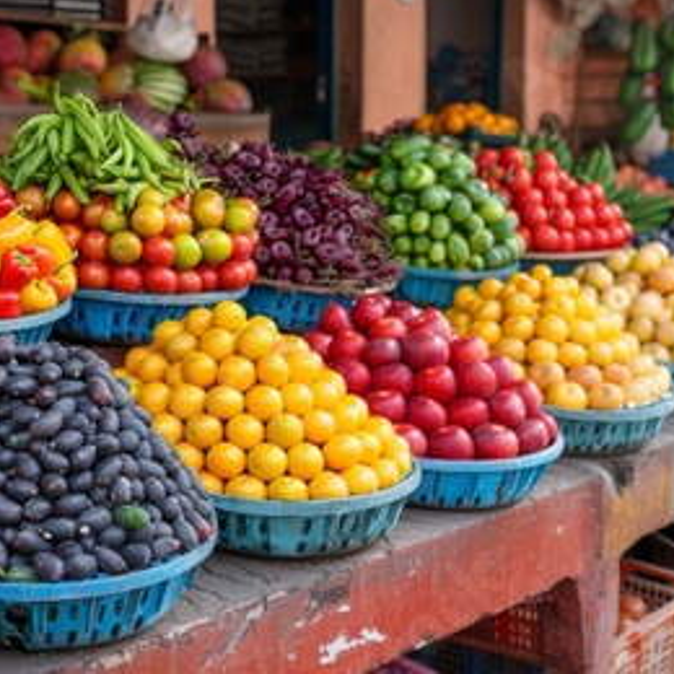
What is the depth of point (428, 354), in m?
2.98
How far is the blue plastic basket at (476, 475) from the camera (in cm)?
284.4
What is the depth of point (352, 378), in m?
2.98
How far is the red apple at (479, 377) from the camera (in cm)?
294.7
